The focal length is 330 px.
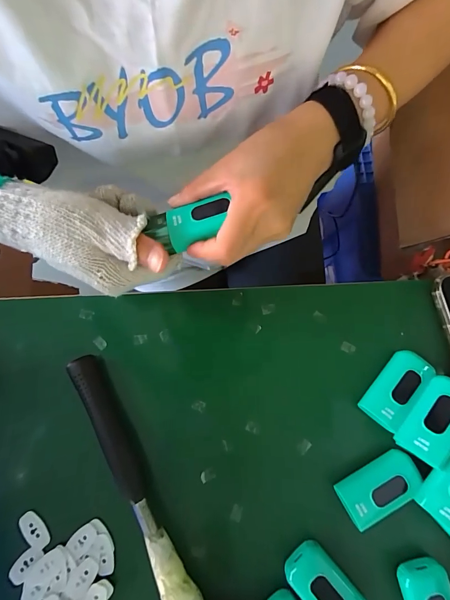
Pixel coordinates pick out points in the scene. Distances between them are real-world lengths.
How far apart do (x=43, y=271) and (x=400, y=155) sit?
655 mm

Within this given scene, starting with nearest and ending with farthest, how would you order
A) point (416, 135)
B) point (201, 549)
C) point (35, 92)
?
point (35, 92) → point (201, 549) → point (416, 135)

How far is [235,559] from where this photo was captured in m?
0.271

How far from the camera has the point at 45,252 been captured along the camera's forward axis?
240mm

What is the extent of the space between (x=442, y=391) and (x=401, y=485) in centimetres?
8.2

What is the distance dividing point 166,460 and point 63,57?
11.80 inches

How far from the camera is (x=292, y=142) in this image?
23.8cm

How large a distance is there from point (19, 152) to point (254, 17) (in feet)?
0.669

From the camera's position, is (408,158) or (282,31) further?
(408,158)

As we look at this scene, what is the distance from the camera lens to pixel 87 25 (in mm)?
193

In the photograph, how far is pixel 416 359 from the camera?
0.284m

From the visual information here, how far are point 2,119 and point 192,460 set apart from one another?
0.332 metres

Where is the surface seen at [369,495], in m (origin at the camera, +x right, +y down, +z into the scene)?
(0.114, 0.155, 0.261)

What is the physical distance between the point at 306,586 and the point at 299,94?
0.391m

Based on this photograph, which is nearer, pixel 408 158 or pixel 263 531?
pixel 263 531

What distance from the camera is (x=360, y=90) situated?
24.1 centimetres

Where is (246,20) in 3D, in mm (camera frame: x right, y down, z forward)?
(14, -176, 208)

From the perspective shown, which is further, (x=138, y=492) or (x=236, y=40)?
(x=138, y=492)

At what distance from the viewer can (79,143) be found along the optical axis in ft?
0.875

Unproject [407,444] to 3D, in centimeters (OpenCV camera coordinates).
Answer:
(14.2, 11.2, 25.7)

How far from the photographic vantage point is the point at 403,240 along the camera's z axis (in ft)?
1.395

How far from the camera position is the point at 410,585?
25.4cm

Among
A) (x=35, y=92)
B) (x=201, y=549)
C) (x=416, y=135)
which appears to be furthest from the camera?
(x=416, y=135)
